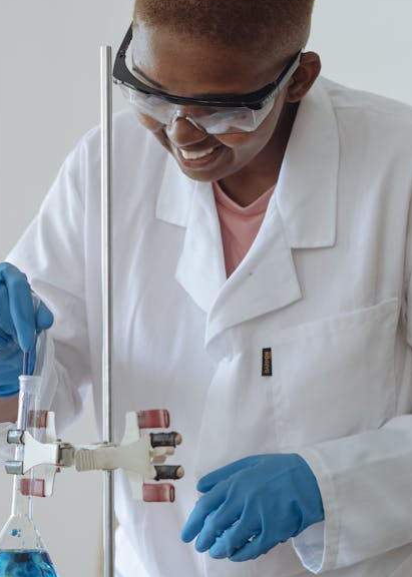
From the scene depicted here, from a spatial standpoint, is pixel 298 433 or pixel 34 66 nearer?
pixel 298 433

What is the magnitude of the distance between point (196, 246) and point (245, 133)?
203 mm

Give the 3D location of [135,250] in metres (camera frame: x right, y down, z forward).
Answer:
(-0.09, -0.05, 1.69)

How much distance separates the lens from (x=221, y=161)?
5.04 ft

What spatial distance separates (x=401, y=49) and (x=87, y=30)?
100 centimetres

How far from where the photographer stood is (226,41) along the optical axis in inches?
55.9

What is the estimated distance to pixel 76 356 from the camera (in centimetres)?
175

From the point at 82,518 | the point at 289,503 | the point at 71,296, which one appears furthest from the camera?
the point at 82,518

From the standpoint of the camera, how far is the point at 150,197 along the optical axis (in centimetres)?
171

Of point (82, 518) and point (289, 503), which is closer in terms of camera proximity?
point (289, 503)

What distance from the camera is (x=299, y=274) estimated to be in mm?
1605

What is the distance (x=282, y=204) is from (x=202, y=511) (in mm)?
416

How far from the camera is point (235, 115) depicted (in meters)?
1.45

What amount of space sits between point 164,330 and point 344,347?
24 centimetres

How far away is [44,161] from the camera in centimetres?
350

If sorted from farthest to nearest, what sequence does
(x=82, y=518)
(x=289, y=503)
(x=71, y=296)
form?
(x=82, y=518) → (x=71, y=296) → (x=289, y=503)

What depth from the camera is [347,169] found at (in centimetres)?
165

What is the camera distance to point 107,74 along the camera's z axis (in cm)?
135

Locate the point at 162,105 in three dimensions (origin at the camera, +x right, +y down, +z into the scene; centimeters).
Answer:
(-5, -21, 144)

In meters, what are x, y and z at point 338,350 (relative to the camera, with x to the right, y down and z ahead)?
(0.16, 0.07, 1.55)

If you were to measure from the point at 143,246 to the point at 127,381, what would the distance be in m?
0.18

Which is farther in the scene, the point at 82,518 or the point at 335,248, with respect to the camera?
the point at 82,518

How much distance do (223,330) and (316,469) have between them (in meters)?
0.23
